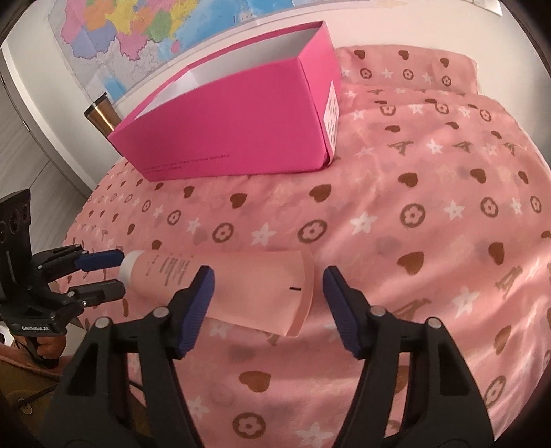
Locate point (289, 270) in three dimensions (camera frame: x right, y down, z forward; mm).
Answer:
(13, 31, 120)

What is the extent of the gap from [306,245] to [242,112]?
112 mm

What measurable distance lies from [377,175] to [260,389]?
0.177 meters

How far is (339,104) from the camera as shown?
23.6 centimetres

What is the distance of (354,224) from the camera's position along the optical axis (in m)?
0.141

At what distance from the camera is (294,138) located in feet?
0.526

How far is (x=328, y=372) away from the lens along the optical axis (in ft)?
0.288

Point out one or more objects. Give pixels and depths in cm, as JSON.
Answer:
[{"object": "pink tube", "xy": [220, 282], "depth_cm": 12.7}, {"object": "bed", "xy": [430, 214], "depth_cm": 12.0}]

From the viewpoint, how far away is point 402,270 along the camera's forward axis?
107mm

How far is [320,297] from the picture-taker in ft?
0.384

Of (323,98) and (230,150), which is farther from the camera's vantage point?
(230,150)

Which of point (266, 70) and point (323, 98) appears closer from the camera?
point (266, 70)

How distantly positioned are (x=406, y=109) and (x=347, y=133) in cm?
9.3

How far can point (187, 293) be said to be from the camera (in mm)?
86

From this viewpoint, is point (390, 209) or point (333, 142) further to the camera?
point (333, 142)

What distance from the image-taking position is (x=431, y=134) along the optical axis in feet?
0.520

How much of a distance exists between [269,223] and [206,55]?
0.413 m

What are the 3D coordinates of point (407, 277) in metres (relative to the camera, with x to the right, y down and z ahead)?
(0.083, 0.035, 0.103)
